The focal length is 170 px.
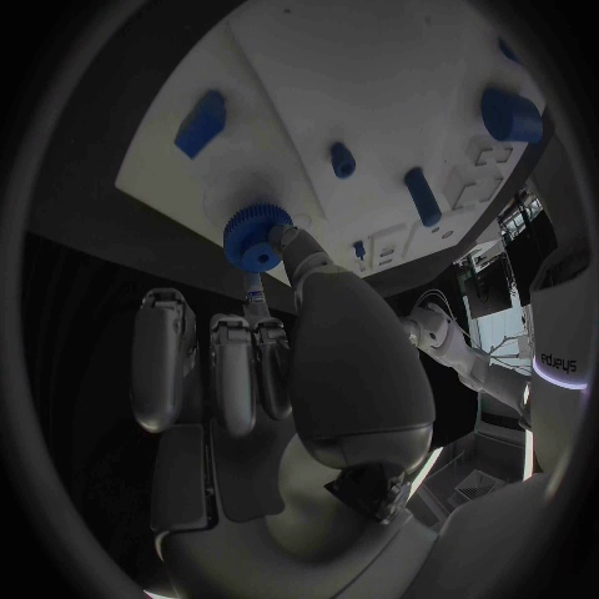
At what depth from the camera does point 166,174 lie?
0.08 m

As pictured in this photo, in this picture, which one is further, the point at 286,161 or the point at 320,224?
the point at 320,224

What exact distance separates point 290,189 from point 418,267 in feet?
1.39

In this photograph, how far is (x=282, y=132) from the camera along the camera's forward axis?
0.08 m

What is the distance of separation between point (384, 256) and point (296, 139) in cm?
23.0

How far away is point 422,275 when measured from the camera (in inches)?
18.04

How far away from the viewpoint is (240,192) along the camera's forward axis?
0.12m

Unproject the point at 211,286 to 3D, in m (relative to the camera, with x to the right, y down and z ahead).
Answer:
(-0.140, -0.017, 0.258)

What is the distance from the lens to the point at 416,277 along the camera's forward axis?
0.47 metres

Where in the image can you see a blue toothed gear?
(257, 236)

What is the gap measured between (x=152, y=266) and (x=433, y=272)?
2.370 ft

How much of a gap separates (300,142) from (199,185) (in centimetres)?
7.5

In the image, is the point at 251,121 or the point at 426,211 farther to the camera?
the point at 426,211

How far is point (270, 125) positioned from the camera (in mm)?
77

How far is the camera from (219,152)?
0.273ft

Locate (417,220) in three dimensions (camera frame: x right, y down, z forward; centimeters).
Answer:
(16.4, -8.5, 18.0)

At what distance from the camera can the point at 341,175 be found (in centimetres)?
8.4

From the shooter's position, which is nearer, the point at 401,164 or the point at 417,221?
the point at 401,164
